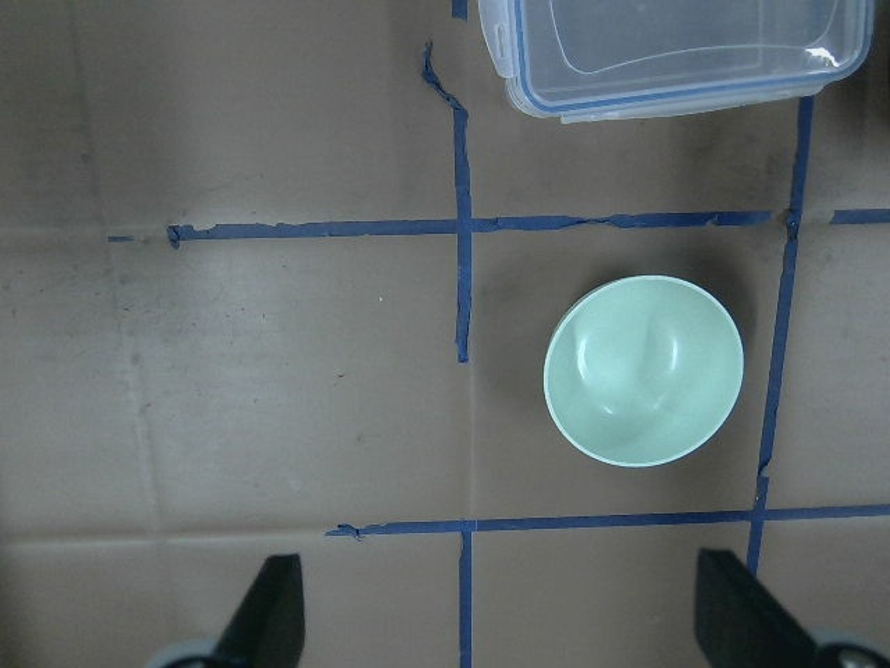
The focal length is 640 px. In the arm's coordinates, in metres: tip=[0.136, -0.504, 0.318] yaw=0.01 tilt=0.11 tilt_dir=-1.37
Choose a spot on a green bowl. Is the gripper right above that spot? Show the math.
Green bowl: at (644, 365)
Spot straight below the gripper: (456, 327)
Offset right in the picture: about 0.141 m
Offset up in the picture: about -0.031 m
Picture right, in the arm's axes = (cos(yaw), sin(yaw)) = (cos(0.01), sin(0.01)) = (1.000, 0.010)
Picture up, in the arm's axes = (-sin(yaw), cos(yaw)) = (-0.010, 1.000)
Move = offset right * picture right + offset up * picture up = 0.141 * (1.000, 0.010) + (-0.031) * (-0.010, 1.000) = (0.141, -0.030) m
Goal = tip + move = (0.136, -0.504) + (0.141, -0.030) = (0.277, -0.534) m
Distance to move = sqrt(0.141^2 + (-0.030)^2) = 0.144 m
Lined up (within 0.02 m)? 0.144 >= 0.02, so no
